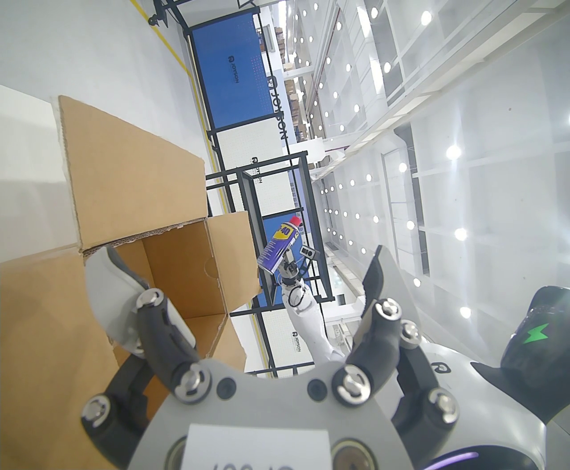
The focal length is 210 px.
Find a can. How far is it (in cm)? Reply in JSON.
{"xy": [287, 232], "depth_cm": 64.9}
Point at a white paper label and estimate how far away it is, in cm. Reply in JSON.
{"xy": [311, 446], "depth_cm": 4.7}
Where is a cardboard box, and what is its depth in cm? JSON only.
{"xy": [137, 190], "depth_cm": 22.2}
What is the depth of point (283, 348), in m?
3.36
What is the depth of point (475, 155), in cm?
314.9
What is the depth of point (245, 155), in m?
3.04
